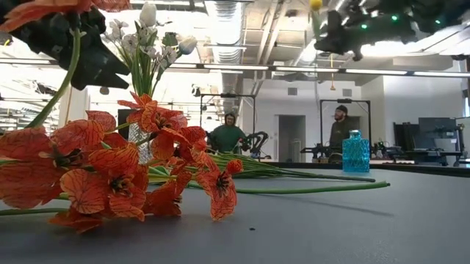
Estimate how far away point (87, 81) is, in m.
0.422
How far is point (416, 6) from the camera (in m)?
0.462
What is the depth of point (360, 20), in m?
0.558
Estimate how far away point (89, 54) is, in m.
0.363
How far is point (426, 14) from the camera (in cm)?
45.3
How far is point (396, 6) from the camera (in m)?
0.515
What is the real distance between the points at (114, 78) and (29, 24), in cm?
13.2
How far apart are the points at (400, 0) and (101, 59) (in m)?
0.592
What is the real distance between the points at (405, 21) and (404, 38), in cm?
3.4
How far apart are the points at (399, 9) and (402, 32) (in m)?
0.048
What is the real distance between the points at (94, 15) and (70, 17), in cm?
9.6
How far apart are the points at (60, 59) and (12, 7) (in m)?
0.086
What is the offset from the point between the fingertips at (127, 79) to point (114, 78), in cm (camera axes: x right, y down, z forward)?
-3.1, -0.6, 1.6
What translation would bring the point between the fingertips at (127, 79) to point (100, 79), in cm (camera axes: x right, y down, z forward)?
-5.1, -0.2, 0.8
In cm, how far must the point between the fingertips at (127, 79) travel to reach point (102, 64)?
5.4
